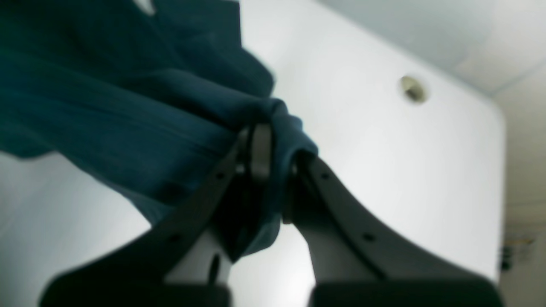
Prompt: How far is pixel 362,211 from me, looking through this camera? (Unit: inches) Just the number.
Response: 2.6

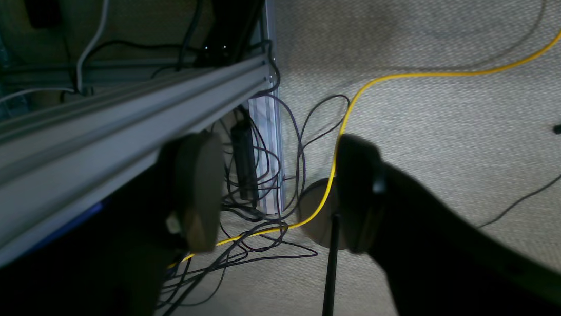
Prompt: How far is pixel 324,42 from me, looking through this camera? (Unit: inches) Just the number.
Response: 24.0

